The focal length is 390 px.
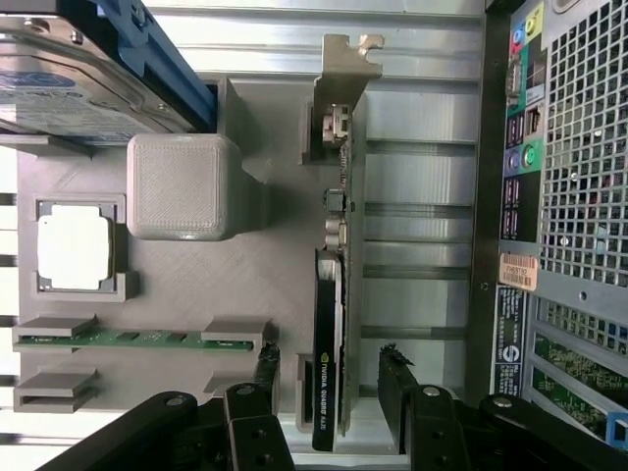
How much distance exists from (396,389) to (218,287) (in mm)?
155

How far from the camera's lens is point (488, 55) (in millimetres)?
225

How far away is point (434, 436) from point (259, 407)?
40 mm

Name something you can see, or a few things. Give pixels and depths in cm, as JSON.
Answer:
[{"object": "processor chip", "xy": [78, 246], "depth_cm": 22.7}, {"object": "green memory stick", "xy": [117, 339], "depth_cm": 22.8}, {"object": "hard drive", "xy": [87, 87], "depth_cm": 13.5}, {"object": "gpu", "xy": [333, 293], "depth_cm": 16.8}]

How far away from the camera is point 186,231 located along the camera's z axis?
0.338ft

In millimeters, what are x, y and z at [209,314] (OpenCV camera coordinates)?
(-66, 47, 246)

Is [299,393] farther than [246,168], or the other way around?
[246,168]

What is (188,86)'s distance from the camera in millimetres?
167

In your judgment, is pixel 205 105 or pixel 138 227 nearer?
pixel 138 227

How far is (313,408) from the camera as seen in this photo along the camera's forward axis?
0.18 m

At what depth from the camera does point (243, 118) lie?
239 mm

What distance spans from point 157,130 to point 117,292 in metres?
0.10

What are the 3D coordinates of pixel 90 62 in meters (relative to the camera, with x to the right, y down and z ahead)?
(-0.066, -0.053, 0.114)

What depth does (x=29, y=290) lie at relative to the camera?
24.1 cm

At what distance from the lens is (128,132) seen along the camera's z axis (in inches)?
7.95

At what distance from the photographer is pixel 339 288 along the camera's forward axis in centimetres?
16.8

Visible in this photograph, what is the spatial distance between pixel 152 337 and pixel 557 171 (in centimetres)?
23.7

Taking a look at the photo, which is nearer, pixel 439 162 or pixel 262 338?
pixel 262 338
